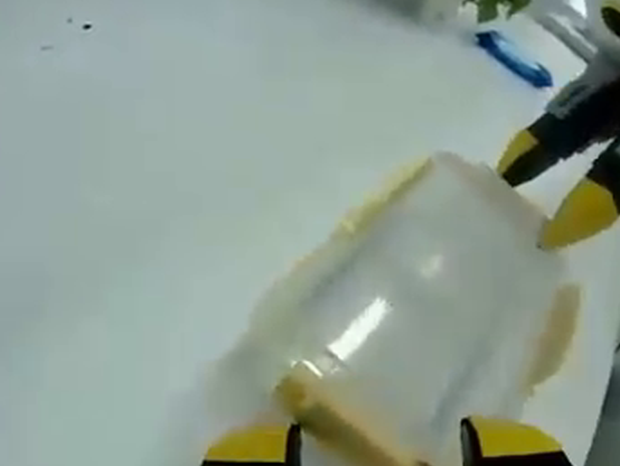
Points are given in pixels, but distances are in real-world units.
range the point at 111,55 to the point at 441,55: 0.466 m
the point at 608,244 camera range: 0.371 m
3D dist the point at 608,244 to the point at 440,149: 0.262 m
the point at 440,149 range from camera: 0.351 m
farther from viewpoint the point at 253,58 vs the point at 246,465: the point at 253,58
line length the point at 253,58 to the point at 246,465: 0.353 m
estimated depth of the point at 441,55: 0.526 m
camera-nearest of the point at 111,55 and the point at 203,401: the point at 203,401
